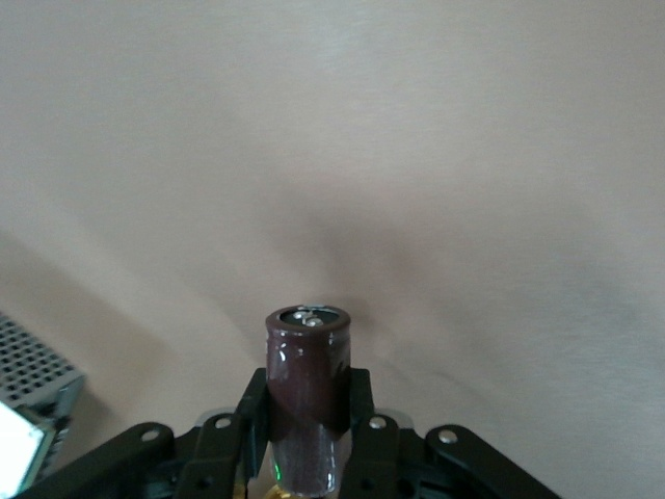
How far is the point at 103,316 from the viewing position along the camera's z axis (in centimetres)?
21.0

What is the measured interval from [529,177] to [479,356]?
77 mm

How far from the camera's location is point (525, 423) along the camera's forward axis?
0.175 metres

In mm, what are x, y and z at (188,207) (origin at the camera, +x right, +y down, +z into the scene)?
(-69, -22, 188)

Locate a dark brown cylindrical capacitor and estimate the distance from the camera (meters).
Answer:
[307, 390], 0.133 meters

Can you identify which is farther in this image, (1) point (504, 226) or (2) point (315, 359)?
(1) point (504, 226)

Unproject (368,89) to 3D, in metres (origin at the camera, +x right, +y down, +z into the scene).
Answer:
(0.013, -0.066, 0.162)

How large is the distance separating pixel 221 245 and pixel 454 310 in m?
0.109

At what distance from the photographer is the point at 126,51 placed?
0.180 m

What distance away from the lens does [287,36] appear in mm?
165

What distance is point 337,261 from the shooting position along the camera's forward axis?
7.03 inches

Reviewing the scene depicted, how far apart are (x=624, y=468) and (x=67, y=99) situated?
0.988ft

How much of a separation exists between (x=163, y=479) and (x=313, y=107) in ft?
0.462

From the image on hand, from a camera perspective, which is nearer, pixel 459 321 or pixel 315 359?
pixel 315 359

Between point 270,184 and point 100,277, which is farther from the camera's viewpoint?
point 100,277

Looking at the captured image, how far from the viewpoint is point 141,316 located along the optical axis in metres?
0.205

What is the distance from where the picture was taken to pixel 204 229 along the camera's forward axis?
189 millimetres

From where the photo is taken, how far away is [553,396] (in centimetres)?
17.0
